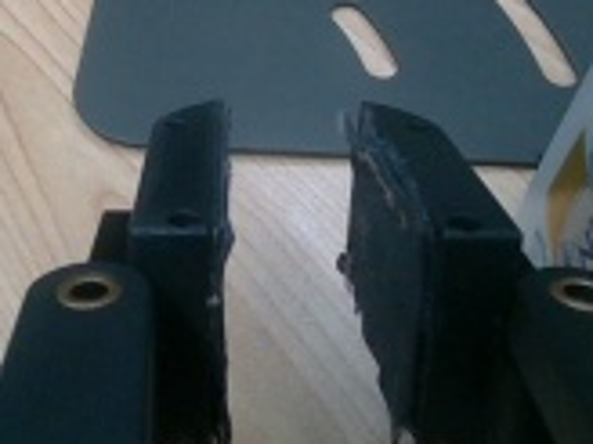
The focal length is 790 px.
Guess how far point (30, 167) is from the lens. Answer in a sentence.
The distance from the camera to point (30, 167) comes out to 16.5 centimeters.
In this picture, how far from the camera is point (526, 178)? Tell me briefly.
The distance from the camera to point (526, 178) is 17.3 centimeters.
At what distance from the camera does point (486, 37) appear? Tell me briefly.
In camera coordinates, point (486, 37) has a depth of 19.3 centimeters.
